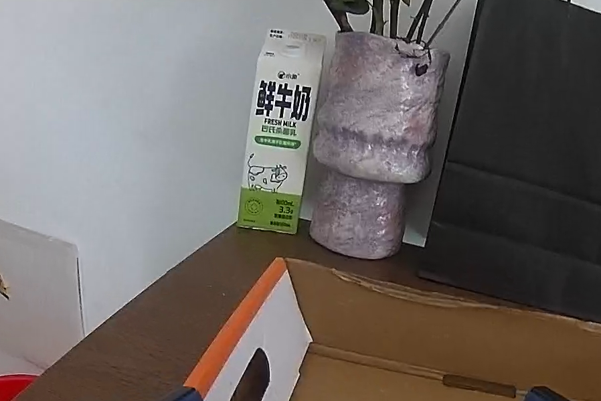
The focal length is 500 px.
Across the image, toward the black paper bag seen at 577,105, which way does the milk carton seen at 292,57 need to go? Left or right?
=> right
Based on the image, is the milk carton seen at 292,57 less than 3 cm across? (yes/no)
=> No
